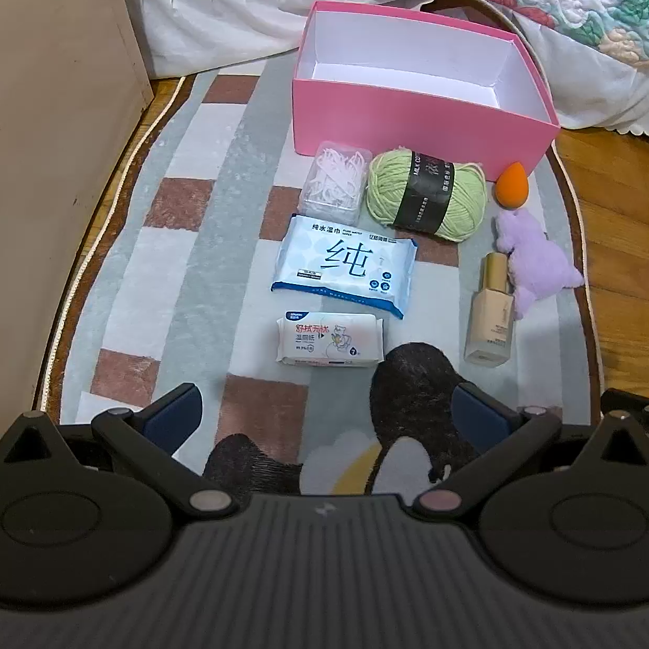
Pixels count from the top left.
Turning the camera which way, right or left, would fail to move the pink box seen at (x=457, y=91) toward the centre of the frame? -> Left.
Which half of the photo could you skip when looking for the part of the pink box seen at (x=457, y=91), left or right? -> Left.
If the blue-white packet seen at (x=328, y=259) got shoved toward the purple plush toy seen at (x=542, y=269), would it move to the right from the camera's view? -> Yes.
Suppose the purple plush toy seen at (x=542, y=269) is dragged straight away from the white tissue packet seen at (x=308, y=337). Which way does it move in the camera's view, right or left? -> Right.
